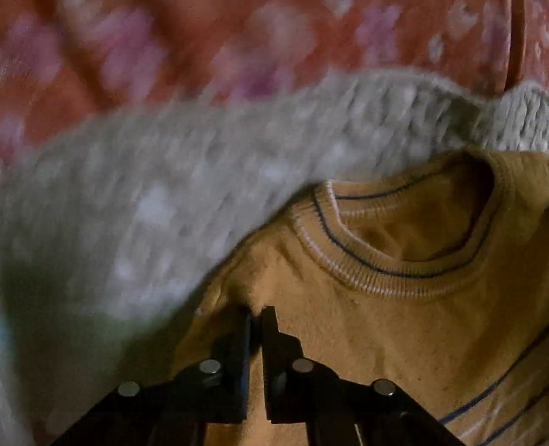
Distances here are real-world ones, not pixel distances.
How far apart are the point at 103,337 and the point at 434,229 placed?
20.5 cm

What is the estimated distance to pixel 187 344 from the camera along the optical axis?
0.102m

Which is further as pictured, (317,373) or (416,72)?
(416,72)

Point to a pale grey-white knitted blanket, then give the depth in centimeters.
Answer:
(130, 214), 11.5 centimeters

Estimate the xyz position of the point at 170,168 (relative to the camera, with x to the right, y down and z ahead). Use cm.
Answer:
(-4.7, -2.6, 11.2)

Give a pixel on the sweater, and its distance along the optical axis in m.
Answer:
[407,334], 0.109 m

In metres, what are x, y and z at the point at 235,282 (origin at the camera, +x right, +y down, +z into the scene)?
(-0.017, 0.026, 0.110)

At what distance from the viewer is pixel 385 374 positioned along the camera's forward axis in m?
0.102

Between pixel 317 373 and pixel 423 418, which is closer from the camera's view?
pixel 423 418

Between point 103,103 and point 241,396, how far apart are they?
0.125 m

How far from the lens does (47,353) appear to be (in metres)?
0.116

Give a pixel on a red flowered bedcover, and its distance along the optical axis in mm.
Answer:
[172, 35], 85 mm

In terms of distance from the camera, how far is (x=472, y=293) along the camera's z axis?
0.114 m

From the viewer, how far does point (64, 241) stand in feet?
0.357

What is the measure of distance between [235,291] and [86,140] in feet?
0.322

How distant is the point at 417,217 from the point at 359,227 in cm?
3.8

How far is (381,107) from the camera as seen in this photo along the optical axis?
0.122 m

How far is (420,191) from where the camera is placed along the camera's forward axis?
0.412 ft

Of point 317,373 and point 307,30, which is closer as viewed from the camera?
point 317,373

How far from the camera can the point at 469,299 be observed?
114 millimetres

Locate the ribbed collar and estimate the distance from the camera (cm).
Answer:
(381,274), 11.6 cm
